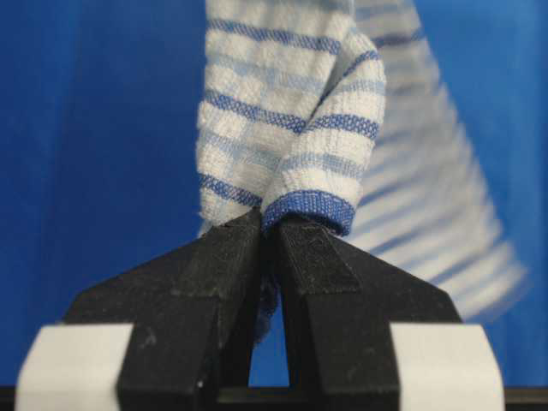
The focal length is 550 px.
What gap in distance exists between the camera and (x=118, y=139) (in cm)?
32.7

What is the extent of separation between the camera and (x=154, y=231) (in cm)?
31.3

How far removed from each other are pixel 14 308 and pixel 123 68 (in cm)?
15.5

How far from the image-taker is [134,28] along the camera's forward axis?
33.9 cm

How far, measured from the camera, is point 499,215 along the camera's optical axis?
304 mm

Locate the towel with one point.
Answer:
(282, 112)

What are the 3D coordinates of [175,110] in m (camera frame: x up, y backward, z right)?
(0.054, -0.323, -0.052)

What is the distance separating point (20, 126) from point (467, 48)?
277 mm

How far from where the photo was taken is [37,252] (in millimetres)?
312

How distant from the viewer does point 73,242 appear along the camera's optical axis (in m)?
0.312

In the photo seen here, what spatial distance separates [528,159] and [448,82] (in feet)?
0.212

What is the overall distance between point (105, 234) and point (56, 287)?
40 millimetres

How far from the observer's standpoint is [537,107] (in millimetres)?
320

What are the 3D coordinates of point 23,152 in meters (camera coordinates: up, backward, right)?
(0.029, -0.328, -0.145)

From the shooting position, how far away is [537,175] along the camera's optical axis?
31.0cm
